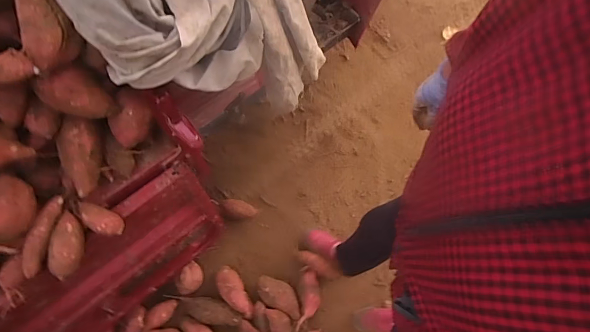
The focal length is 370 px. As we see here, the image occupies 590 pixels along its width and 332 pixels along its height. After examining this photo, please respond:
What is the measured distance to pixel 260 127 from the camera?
160.7 cm

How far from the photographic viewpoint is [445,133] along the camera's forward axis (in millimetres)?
281

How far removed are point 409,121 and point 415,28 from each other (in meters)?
0.572

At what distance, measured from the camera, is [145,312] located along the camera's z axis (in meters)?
1.257

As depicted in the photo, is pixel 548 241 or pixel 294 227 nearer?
pixel 548 241

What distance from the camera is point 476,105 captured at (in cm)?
25.5

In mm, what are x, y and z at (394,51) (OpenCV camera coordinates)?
(481, -554, 1787)

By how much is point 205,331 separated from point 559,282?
1190 millimetres

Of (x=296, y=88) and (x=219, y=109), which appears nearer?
(x=296, y=88)

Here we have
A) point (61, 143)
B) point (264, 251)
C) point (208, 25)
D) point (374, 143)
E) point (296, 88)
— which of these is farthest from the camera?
point (374, 143)

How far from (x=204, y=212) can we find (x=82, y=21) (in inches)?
24.06

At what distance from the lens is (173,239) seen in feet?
3.391

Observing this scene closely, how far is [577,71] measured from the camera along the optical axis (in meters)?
0.196

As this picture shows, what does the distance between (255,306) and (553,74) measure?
46.03 inches

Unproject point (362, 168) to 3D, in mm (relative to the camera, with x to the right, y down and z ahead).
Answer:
(276, 10, 1508)

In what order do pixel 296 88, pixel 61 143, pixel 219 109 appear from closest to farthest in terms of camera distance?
pixel 61 143, pixel 296 88, pixel 219 109

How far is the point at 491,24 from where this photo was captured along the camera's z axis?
27.0 cm

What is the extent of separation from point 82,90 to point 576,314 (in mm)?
781

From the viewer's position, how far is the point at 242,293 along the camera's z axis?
124.1cm

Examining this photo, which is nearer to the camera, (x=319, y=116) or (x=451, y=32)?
(x=319, y=116)

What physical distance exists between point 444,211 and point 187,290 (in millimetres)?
1165

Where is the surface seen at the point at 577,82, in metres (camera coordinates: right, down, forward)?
(0.150, -0.044, 0.196)

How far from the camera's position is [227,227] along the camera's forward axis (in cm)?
135.6
